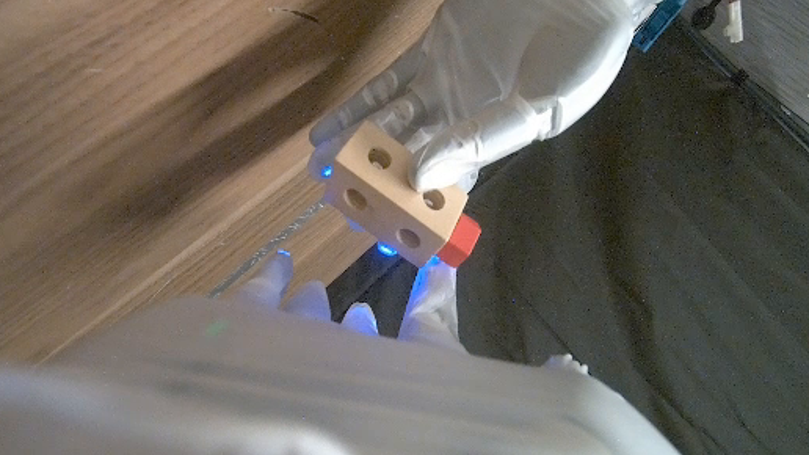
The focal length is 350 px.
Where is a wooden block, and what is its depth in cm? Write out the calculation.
Position in the image: (409, 217)
Opposite edges: (338, 153), (450, 237)
Apparent size = sqrt((450 - 338)^2 + (237 - 153)^2) = 140 px
Actual size ≈ 5.9 cm
Depth = focal length * actual size / apparent size = 350 * 5.9 / 140 = 14.8 cm
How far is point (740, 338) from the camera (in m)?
0.670
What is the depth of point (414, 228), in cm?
15.5
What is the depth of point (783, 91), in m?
1.681
